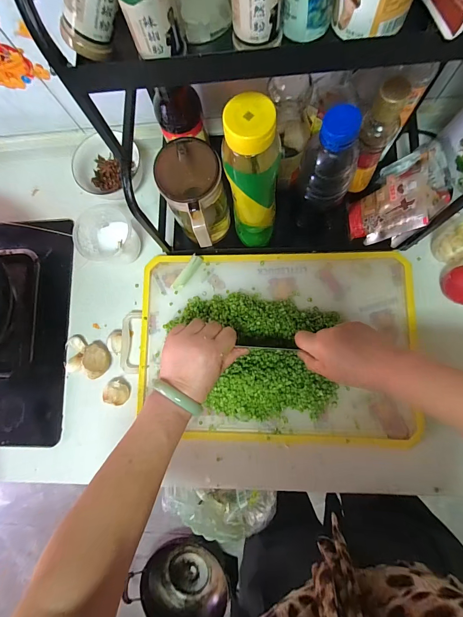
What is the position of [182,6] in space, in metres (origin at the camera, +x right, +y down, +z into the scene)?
(-0.037, -0.227, 0.230)

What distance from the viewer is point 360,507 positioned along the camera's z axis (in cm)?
54.9

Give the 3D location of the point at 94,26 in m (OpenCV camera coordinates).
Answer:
(-0.099, -0.205, 0.222)

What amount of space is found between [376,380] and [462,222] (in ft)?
0.97

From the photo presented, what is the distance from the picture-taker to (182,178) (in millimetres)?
409

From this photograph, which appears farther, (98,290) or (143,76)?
(98,290)

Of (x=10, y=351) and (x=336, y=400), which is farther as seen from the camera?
(x=10, y=351)

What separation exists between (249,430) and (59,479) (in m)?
0.33

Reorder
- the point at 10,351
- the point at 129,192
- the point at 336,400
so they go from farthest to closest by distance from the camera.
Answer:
the point at 10,351 → the point at 336,400 → the point at 129,192

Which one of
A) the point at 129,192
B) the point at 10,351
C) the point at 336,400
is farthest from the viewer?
the point at 10,351

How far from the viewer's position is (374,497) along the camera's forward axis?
0.54 metres

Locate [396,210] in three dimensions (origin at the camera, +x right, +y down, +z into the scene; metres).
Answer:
(0.243, -0.144, 0.449)

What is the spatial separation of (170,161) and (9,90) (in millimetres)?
298

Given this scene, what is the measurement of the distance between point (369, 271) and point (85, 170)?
1.679 feet

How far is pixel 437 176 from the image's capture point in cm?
42.6

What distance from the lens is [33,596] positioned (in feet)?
0.76

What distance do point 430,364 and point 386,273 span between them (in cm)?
19.4

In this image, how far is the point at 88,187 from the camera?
1.765ft

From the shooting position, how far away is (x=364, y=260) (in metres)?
0.49

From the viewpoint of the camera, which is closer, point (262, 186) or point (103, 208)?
point (262, 186)

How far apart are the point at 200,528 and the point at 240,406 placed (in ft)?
0.87

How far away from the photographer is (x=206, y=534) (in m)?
0.54

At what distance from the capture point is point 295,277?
19.78 inches
